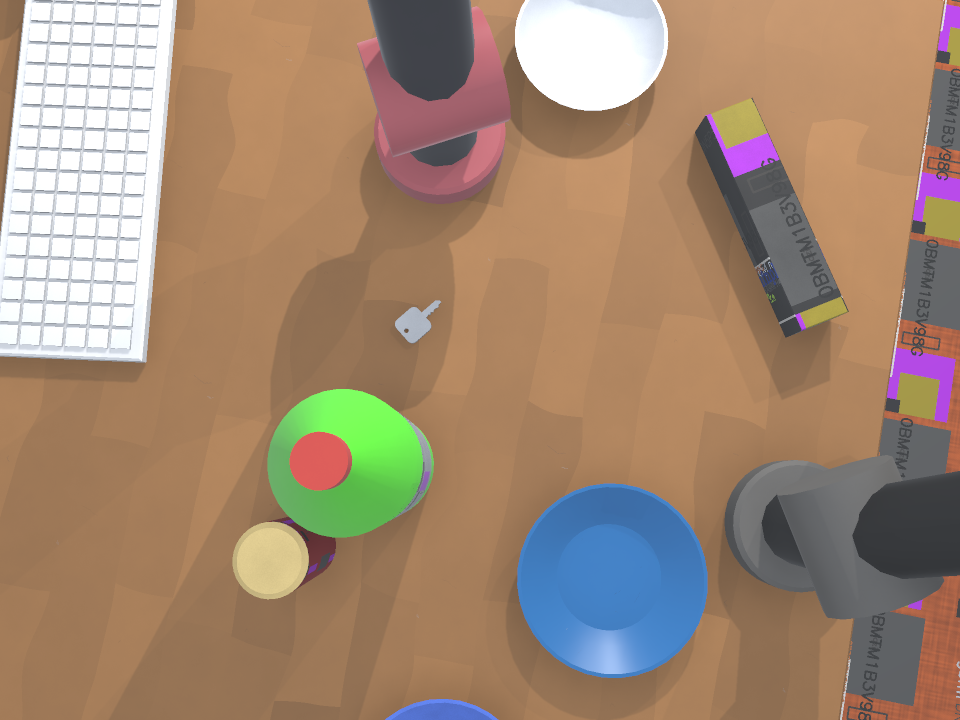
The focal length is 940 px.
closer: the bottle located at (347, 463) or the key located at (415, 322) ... the bottle
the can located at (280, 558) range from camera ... 65 centimetres
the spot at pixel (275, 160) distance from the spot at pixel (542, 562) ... 41 centimetres
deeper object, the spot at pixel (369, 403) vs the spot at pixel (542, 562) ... the spot at pixel (542, 562)
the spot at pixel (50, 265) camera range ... 79 centimetres
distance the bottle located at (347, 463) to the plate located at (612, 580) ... 37 centimetres
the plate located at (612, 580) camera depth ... 77 centimetres
